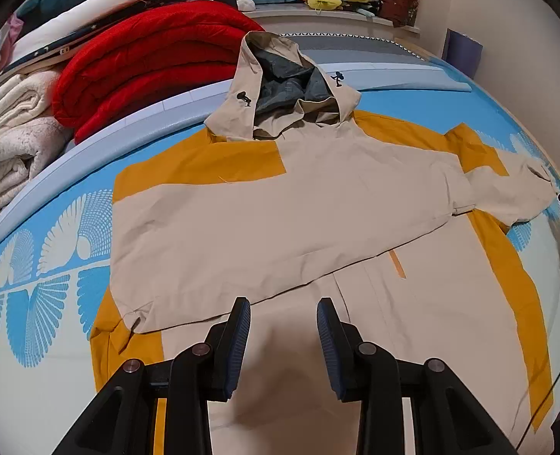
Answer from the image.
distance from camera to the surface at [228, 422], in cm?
15.9 cm, roughly.
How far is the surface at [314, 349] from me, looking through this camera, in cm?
19.7 cm, roughly.
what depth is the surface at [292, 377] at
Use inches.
About 7.2 in.
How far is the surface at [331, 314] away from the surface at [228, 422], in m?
Roughly 0.170 m.
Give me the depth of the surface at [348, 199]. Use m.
I'd say 0.290 m.
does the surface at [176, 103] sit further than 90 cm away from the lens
Nope
